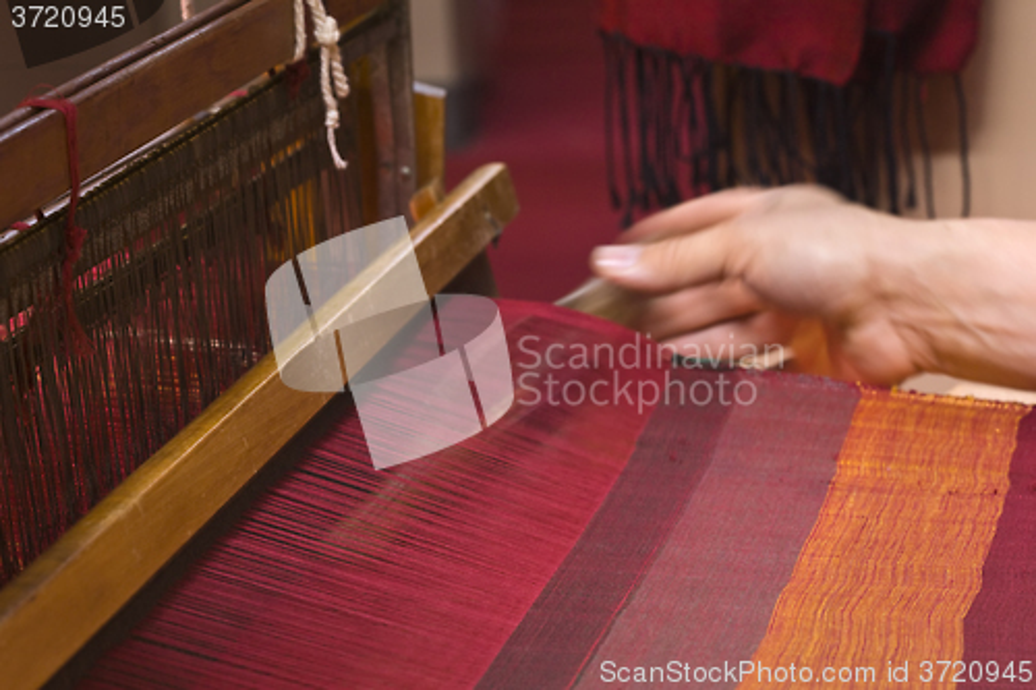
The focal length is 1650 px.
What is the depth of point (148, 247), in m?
1.133
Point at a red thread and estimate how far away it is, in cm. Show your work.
Location: (69, 226)
Opposite edges: (59, 98), (79, 353)
Size in pixels = sqrt((79 - 59)**2 + (353 - 98)**2) = 256 px
Real size ~ 16.0 cm
Depth = focal length * real size / size in pixels = 1650 * 16.0 / 256 = 103.1 cm
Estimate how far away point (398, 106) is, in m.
1.443
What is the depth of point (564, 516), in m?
1.205
